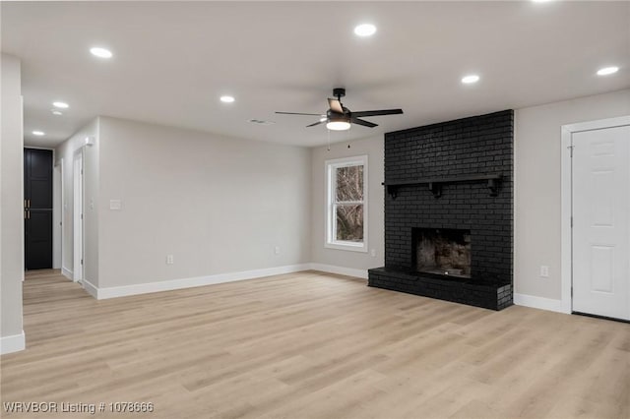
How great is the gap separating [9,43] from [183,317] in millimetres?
2954

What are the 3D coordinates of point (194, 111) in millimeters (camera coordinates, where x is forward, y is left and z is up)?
(4906, 1565, 1271)

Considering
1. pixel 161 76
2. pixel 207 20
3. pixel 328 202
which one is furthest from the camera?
pixel 328 202

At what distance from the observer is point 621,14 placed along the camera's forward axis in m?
2.45

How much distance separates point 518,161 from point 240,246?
448 centimetres

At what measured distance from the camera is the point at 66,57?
3180mm

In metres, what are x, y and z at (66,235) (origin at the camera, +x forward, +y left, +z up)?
(7.09, 4.66, -0.49)

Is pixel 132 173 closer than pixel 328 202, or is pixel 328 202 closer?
pixel 132 173

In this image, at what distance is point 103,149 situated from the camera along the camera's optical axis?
5.20m

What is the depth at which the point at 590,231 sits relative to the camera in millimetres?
4238

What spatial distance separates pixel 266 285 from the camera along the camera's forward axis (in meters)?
6.04

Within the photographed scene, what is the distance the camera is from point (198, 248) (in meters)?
6.09

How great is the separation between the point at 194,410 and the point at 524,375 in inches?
89.5

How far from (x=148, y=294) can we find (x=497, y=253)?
4.83 metres

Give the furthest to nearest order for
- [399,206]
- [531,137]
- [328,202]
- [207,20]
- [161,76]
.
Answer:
[328,202] → [399,206] → [531,137] → [161,76] → [207,20]

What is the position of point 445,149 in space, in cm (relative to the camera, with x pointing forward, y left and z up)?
(545, -188, 86)

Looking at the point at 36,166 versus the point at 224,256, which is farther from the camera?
the point at 36,166

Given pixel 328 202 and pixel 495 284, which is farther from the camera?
pixel 328 202

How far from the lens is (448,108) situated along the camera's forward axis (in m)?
4.75

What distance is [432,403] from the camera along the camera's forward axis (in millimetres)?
2322

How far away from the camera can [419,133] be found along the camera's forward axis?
5773 millimetres

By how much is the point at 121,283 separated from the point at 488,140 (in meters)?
5.38

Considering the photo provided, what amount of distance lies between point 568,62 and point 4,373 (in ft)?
16.7
